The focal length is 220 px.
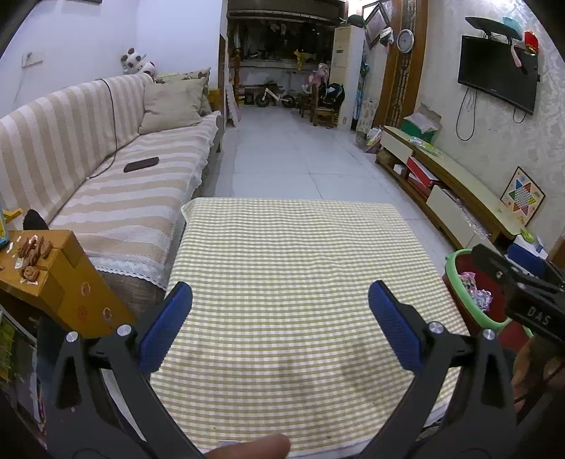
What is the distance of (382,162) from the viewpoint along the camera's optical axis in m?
1.87

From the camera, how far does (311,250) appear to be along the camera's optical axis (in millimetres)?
409

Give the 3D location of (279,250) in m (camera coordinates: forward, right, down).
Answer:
(0.401, -0.004, 0.053)

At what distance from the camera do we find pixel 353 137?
269.6cm

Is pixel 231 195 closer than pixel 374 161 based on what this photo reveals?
Yes

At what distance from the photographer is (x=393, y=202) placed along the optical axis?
145.1cm

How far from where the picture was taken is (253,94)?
389.5 centimetres

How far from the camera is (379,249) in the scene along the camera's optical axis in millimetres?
427

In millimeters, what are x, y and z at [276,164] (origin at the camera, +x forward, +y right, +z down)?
(1734, -45, -465)

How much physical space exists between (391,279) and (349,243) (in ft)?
0.38

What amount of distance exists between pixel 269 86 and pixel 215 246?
448.4cm

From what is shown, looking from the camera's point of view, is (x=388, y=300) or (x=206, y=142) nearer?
(x=388, y=300)

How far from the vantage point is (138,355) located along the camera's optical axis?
0.179 feet

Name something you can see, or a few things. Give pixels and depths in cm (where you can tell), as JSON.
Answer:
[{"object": "striped sofa", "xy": [117, 176], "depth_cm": 69.6}, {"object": "phone", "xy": [141, 165], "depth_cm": 76.9}, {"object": "yellow box", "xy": [53, 272]}, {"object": "checked tablecloth", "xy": [293, 254], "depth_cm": 39.7}]

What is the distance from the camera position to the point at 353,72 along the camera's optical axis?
2.41m

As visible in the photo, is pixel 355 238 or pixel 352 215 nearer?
pixel 355 238

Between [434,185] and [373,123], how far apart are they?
1.64 metres

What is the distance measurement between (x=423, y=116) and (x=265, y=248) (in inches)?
82.61
